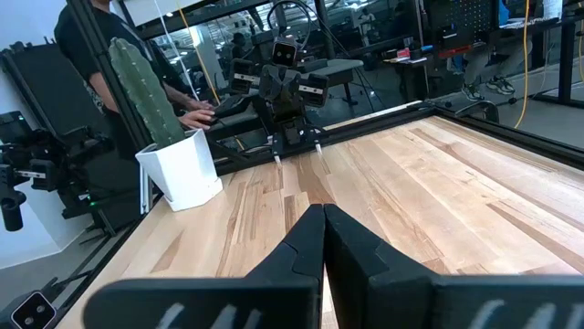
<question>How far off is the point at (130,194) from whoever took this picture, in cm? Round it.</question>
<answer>78 cm</answer>
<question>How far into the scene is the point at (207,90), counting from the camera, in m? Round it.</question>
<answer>3.67 m</answer>
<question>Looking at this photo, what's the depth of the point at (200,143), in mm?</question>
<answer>618 mm</answer>
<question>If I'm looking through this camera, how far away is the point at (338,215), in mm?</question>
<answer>93 mm</answer>
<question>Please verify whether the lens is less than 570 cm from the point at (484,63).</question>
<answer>yes</answer>
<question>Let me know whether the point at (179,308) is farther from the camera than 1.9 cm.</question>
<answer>yes</answer>
